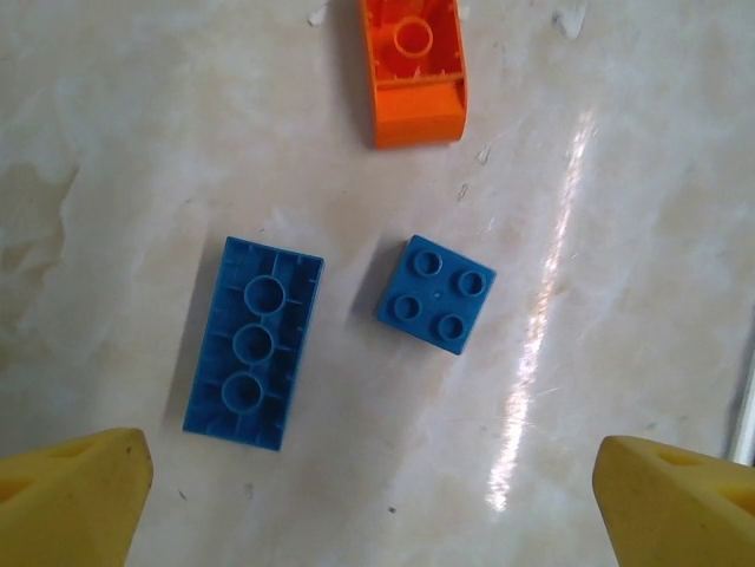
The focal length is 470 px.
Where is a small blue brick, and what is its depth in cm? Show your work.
Pixel: (437, 293)
Opposite edges: (391, 275), (479, 314)
Size in pixels = sqrt((479 - 391)^2 + (314 - 275)^2) = 96 px
Actual size ≈ 3.2 cm
Depth = focal length * actual size / size in pixels = 470 * 3.2 / 96 = 15.7 cm
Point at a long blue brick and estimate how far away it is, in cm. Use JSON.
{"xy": [254, 343], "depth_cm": 15.2}
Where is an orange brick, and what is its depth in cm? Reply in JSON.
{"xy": [414, 71], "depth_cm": 15.8}
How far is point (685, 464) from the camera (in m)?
0.077
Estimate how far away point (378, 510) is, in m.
0.174
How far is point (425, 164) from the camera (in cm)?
17.6
